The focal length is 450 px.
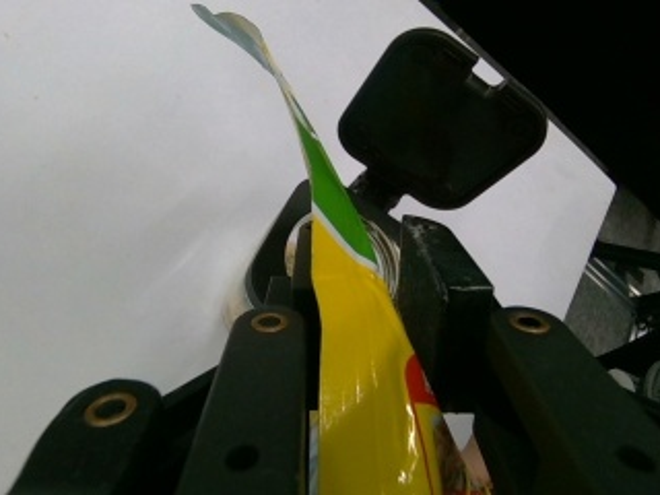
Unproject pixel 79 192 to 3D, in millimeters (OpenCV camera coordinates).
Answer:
(-143, -31, 253)

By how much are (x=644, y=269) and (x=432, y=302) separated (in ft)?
5.483

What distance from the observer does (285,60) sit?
13.34 inches

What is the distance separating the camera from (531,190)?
0.391 metres

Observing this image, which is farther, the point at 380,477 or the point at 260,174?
the point at 260,174

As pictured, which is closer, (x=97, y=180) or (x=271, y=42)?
(x=97, y=180)

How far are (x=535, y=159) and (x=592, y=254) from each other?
1110mm

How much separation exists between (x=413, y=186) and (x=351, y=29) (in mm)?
219

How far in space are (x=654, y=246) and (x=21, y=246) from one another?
163.7 centimetres

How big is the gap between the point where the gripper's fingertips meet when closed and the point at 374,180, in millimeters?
120

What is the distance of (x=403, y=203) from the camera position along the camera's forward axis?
0.338 metres

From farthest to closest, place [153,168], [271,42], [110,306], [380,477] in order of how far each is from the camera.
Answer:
[271,42] → [153,168] → [110,306] → [380,477]

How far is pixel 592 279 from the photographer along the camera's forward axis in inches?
52.71

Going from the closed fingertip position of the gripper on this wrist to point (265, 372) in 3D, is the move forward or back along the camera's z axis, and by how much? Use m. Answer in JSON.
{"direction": "back", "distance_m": 0.047}

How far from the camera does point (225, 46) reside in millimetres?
322

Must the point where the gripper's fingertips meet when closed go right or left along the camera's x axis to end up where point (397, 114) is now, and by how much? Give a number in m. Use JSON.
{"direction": "right", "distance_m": 0.020}

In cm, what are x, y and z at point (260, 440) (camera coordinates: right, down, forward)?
(-0.8, 2.3, 5.4)

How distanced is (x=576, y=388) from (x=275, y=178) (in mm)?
260

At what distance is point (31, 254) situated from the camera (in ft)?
0.766

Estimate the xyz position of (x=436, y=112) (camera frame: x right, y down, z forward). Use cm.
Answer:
(4.4, -5.6, 18.6)

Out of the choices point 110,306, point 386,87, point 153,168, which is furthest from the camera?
point 153,168

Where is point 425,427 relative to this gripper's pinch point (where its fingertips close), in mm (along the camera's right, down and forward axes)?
(6, 26, -41)

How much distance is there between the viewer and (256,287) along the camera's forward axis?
190 mm

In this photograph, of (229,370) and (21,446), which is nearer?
(229,370)

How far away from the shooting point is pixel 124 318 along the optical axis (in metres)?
0.241

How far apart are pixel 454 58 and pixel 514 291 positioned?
0.231m

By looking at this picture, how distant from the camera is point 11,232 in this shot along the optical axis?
0.765 ft
